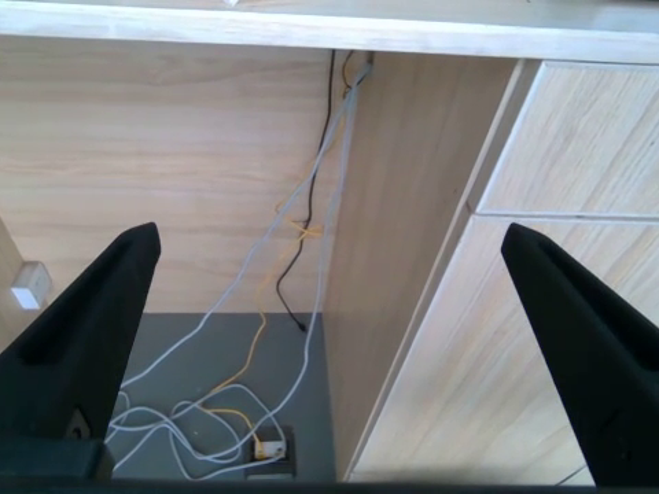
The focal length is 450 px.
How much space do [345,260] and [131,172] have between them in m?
0.464

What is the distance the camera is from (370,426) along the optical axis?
70.2 cm

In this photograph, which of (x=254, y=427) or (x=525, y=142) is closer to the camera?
(x=525, y=142)

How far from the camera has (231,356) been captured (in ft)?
3.694

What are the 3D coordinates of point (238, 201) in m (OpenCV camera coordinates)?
(-0.197, -0.095, 0.959)

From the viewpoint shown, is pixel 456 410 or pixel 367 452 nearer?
pixel 456 410

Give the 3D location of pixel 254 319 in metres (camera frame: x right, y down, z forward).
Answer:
(-0.202, 0.197, 1.196)

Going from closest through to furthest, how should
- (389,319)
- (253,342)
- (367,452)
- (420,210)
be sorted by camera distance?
1. (420,210)
2. (389,319)
3. (367,452)
4. (253,342)

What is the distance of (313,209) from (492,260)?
57.0cm

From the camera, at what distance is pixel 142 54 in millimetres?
735

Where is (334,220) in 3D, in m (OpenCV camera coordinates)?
(0.008, -0.055, 1.008)

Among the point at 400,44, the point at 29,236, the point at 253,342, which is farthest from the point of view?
the point at 253,342

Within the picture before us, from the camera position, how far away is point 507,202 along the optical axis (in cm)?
40.0

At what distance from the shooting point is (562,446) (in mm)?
806

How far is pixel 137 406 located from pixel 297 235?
54.9 centimetres

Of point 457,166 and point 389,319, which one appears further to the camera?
point 389,319

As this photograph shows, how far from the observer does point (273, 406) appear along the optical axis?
1.060 m

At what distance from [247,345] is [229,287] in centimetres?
15.5

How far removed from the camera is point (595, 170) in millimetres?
382

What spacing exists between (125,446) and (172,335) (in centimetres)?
28.1

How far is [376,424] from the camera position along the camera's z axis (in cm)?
67.2

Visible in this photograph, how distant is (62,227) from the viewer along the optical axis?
972 millimetres

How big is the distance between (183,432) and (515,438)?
0.695 m
